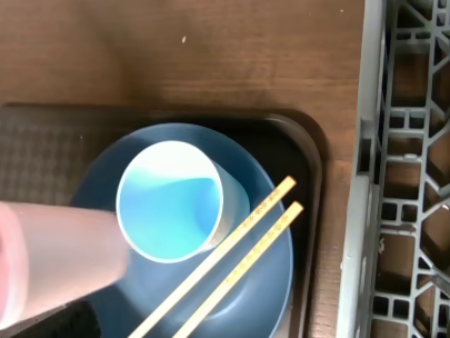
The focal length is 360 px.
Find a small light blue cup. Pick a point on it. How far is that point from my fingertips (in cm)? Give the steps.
Where the fingertips would meet: pixel (264, 330), depth ≈ 9.5 cm
Small light blue cup: pixel (181, 199), depth ≈ 28.8 cm
Ahead = object depth - fingertip depth = 28.8 - 9.5 = 19.3 cm
Right of the fingertips ≈ -6.7 cm
Down from the fingertips ≈ -3.4 cm
Distance = √(ahead² + right² + down²) = √(19.3² + (-6.7)² + (-3.4)²) = 20.7 cm
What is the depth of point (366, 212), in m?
0.181
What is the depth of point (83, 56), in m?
0.377
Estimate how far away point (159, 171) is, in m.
0.254
